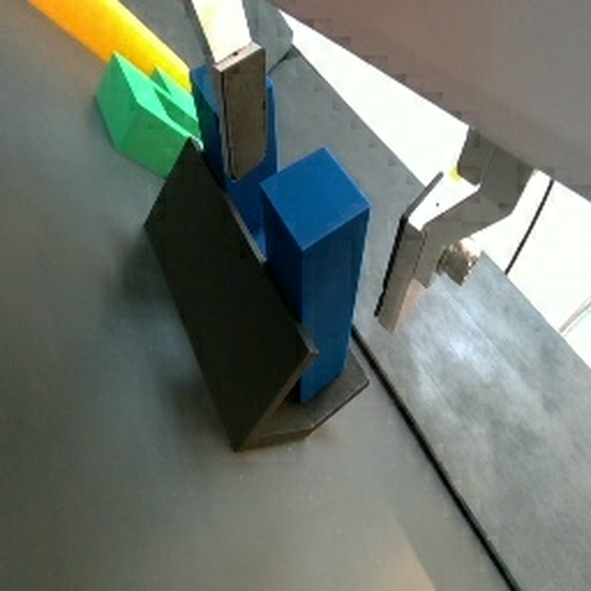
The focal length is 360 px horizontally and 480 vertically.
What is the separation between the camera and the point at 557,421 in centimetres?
34.1

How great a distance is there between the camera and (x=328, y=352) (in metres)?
0.182

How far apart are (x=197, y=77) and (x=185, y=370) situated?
10.2 centimetres

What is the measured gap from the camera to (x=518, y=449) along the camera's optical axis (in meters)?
0.328

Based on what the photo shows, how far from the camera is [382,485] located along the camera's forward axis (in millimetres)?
232

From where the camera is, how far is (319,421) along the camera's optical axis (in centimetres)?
20.1

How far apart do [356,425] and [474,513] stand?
13.4 cm

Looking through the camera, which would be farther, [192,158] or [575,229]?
[575,229]

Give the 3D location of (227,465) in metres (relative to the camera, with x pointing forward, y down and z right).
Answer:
(0.147, 0.051, -0.025)

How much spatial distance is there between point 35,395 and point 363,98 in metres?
0.677

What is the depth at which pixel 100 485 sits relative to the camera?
0.105 meters

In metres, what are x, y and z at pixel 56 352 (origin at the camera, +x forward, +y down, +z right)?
(0.121, 0.014, -0.078)

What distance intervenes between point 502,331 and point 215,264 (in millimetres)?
342

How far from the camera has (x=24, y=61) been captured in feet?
0.742

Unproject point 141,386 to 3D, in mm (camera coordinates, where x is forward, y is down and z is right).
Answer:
(139, 26, -56)

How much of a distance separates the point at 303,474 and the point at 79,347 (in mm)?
110

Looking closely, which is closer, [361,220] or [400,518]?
[361,220]

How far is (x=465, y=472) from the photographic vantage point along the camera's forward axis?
1.038 feet

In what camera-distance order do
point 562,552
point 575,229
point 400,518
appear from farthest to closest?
1. point 575,229
2. point 562,552
3. point 400,518

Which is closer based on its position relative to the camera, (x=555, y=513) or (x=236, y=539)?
(x=236, y=539)

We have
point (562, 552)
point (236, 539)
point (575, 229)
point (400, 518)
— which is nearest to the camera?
point (236, 539)

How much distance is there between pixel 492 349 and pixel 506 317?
0.135 feet

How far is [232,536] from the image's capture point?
128 mm
